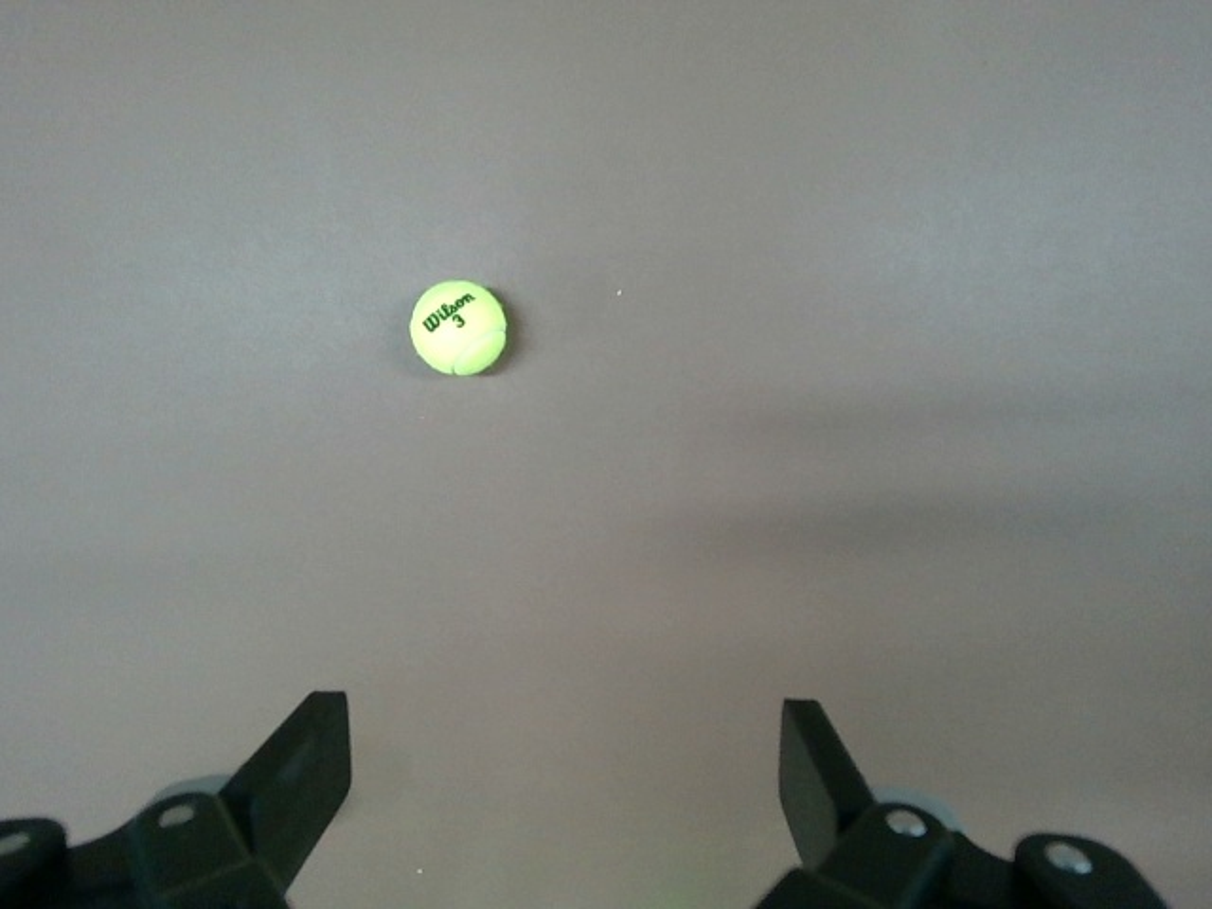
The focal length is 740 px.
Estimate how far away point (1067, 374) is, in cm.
58.5
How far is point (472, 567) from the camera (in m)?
0.602
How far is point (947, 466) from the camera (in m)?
0.595
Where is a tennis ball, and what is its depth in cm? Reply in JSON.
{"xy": [457, 326], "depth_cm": 51.6}
